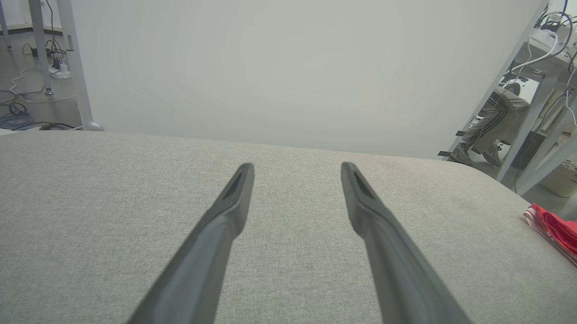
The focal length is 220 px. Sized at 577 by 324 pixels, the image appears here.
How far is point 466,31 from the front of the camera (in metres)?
0.595

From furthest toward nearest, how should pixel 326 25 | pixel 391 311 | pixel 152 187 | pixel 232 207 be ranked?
pixel 326 25 → pixel 152 187 → pixel 232 207 → pixel 391 311

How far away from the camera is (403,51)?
1.973 feet

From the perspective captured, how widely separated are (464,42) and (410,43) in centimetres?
17.8

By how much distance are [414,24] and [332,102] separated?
289 millimetres

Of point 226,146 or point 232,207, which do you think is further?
point 226,146

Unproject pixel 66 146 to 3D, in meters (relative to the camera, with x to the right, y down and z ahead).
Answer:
(-0.319, -0.011, 0.303)

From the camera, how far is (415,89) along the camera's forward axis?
0.675m

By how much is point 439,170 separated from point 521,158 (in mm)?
913

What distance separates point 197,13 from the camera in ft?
1.581

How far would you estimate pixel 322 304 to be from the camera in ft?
0.629

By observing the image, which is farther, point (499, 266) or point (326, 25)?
point (326, 25)

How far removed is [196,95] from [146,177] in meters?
0.362

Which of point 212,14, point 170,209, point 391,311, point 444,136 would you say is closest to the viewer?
point 391,311

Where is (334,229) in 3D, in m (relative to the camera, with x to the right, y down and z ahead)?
(0.056, 0.091, 0.266)

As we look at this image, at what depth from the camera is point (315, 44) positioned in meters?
0.557

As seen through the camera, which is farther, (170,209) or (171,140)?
(171,140)

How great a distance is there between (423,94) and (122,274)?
32.13 inches

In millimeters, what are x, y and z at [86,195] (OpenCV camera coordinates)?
(-222, 46, 234)

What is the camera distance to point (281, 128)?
674 millimetres

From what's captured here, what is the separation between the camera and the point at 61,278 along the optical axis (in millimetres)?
162

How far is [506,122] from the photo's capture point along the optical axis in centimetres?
109.3

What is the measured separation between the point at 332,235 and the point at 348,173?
184mm
